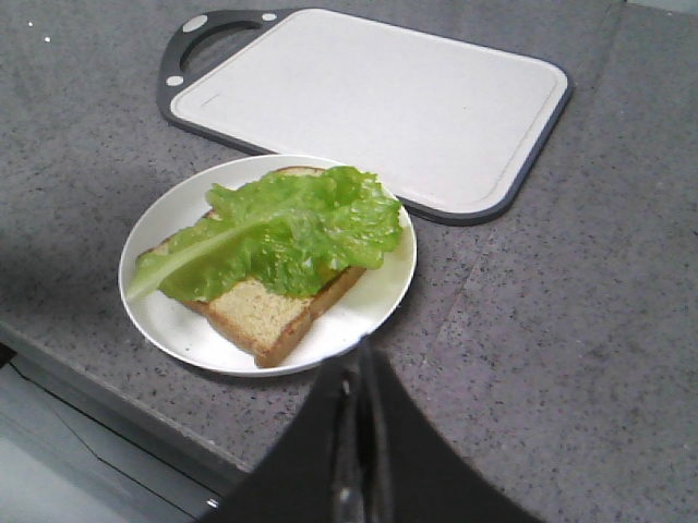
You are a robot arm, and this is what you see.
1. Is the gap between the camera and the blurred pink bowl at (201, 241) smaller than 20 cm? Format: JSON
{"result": null}
2. Find the lettuce. Give the pixel, then the depth in centimeters. Format: JSON
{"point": [278, 231], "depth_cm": 31.7}
